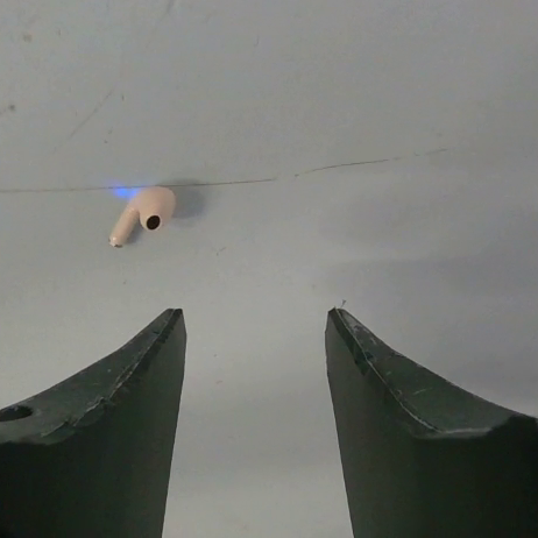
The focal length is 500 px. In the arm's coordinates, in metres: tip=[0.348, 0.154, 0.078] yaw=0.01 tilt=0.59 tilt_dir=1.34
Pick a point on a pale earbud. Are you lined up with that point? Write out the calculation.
Pale earbud: at (148, 211)
Spot straight below the gripper: (232, 256)
Gap right in the picture ≈ -0.032 m
Gap up in the picture ≈ 0.022 m
Picture right, in the arm's axes = (cos(yaw), sin(yaw)) = (cos(0.01), sin(0.01)) = (1.000, 0.010)
Picture up, in the arm's axes = (-sin(yaw), cos(yaw)) = (-0.010, 1.000)
Move = gap right · picture right + gap up · picture up = -0.032 · (1.000, 0.010) + 0.022 · (-0.010, 1.000) = (-0.032, 0.022) m
Goal = tip + move = (0.348, 0.154) + (-0.032, 0.022) = (0.316, 0.176) m
Distance to move = √((-0.032)² + 0.022²) = 0.039 m
Lined up (within 0.02 m)? 0.039 ≥ 0.02, so no
